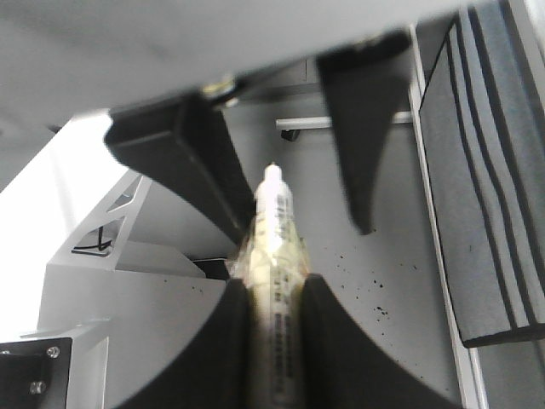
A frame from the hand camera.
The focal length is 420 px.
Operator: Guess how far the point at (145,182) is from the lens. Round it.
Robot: 18 in, roughly.
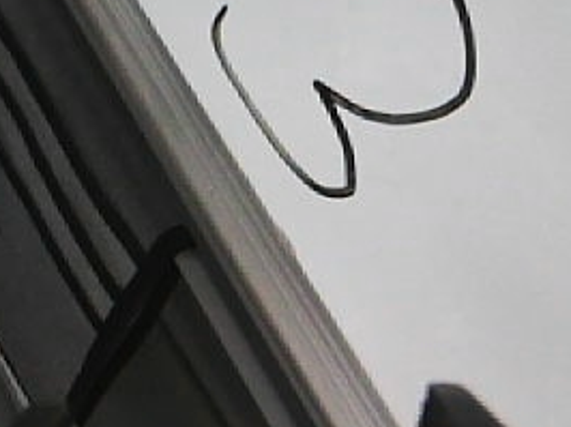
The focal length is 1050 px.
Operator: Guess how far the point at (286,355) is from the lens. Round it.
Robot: 13 in, roughly.
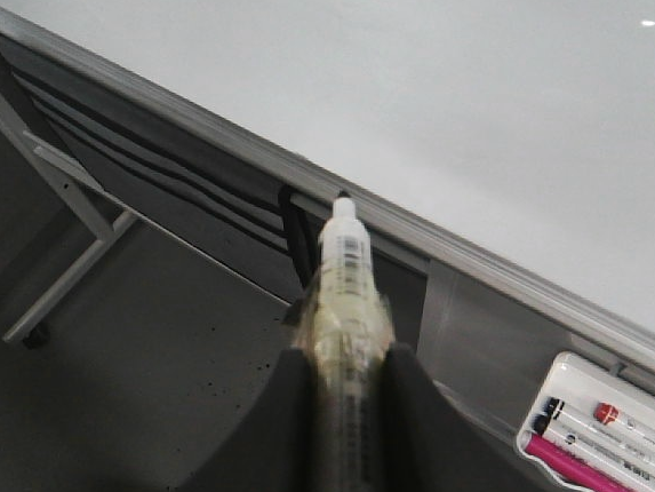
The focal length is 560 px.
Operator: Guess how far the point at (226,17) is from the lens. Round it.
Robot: 14 in, roughly.
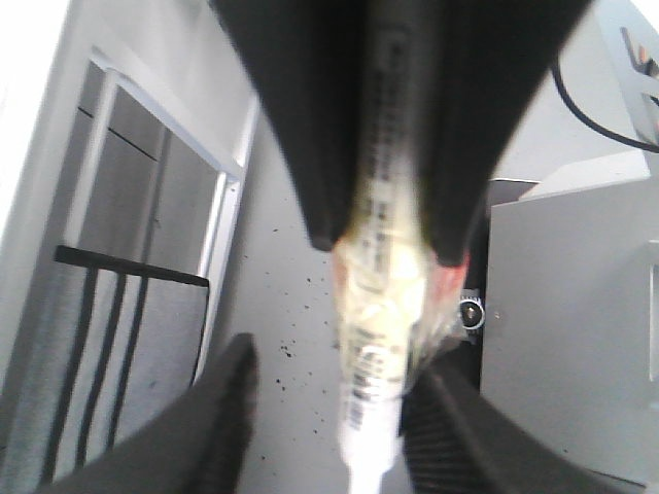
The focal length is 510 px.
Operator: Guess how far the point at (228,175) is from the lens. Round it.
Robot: 26 in, roughly.
